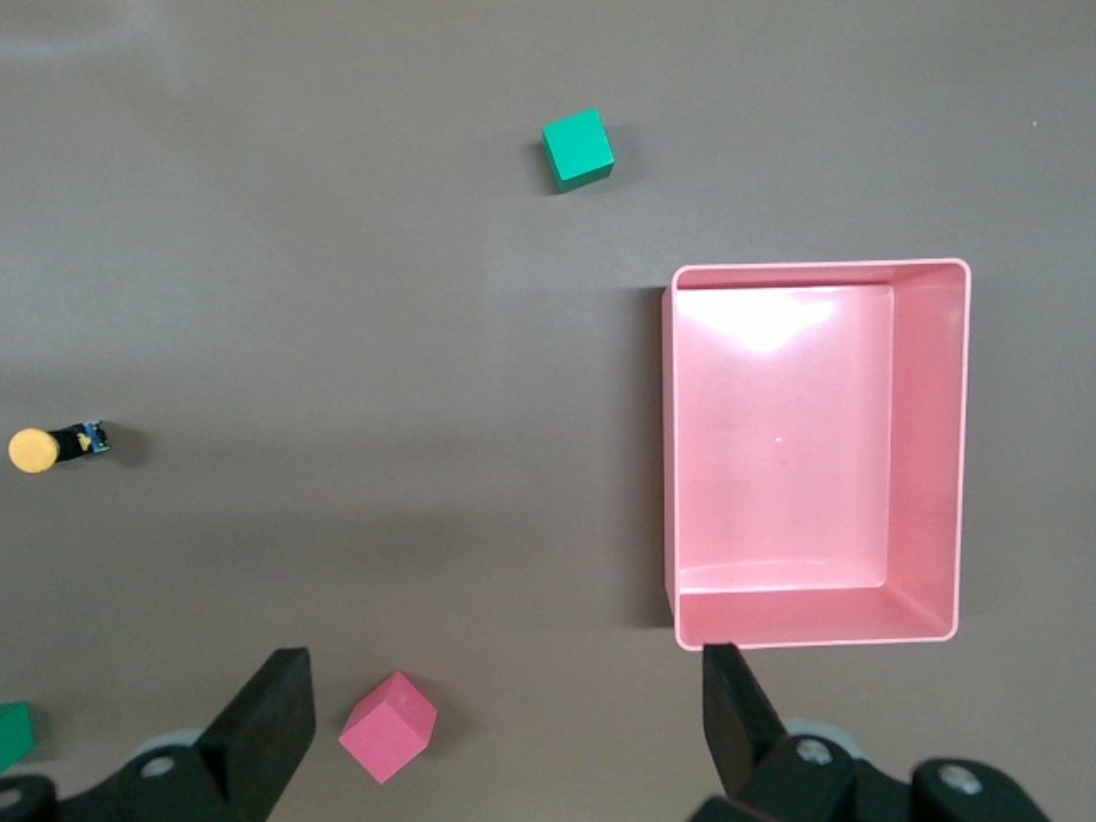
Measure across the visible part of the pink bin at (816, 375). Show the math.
True size: about 25.1 cm
Edge pixels: (665, 455), (961, 451)
Apparent size = sqrt((961 - 665)^2 + (455 - 451)^2) = 296 px
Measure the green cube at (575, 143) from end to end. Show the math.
True size: about 5.8 cm
Edge pixels: (566, 116), (590, 182)
Apparent size = sqrt((590 - 566)^2 + (182 - 116)^2) = 70 px
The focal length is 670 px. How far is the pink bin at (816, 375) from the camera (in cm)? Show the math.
Depth = focal length * true size / apparent size = 670 * 25.1 / 296 = 56.8 cm
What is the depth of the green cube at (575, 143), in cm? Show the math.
Depth = focal length * true size / apparent size = 670 * 5.8 / 70 = 55.5 cm
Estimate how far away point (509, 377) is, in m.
0.632
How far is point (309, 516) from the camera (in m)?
0.645
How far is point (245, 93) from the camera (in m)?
0.601
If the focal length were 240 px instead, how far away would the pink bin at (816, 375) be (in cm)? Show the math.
Depth = focal length * true size / apparent size = 240 * 25.1 / 296 = 20.4 cm
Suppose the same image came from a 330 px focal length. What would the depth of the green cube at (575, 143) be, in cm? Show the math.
Depth = focal length * true size / apparent size = 330 * 5.8 / 70 = 27.3 cm
